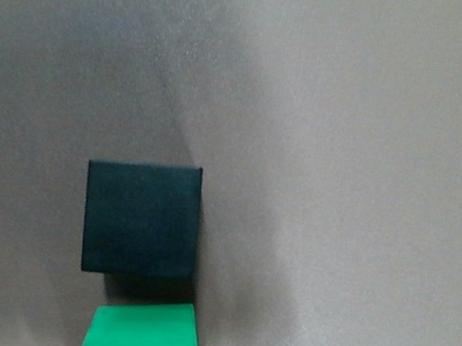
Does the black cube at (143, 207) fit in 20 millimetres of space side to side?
Nope
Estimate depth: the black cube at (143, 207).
12.7 centimetres
